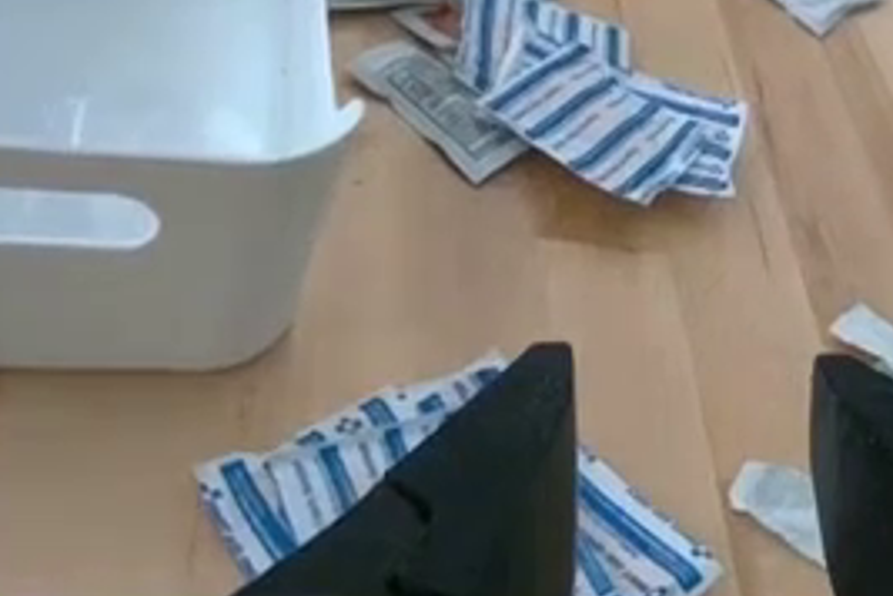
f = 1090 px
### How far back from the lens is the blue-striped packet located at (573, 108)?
36.1 cm

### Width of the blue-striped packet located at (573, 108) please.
6.3 cm

